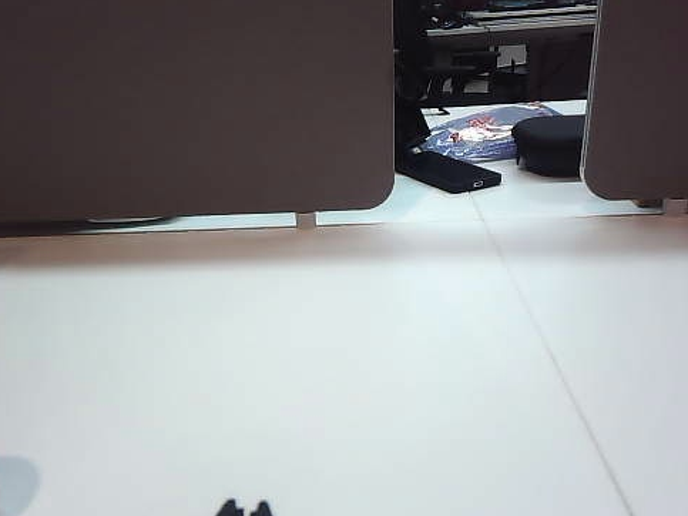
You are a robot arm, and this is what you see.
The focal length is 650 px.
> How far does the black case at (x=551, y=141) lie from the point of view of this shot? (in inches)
Its depth is about 33.8 in.
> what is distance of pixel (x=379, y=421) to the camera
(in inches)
About 15.9 in from the camera.
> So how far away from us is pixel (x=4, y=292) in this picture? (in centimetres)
Approximately 60.9 cm.
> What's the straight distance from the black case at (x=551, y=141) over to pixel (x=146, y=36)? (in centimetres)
It comes to 51.7 cm.
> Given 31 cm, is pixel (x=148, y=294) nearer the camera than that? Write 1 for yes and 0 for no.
0
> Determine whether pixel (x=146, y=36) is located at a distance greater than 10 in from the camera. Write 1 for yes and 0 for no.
1
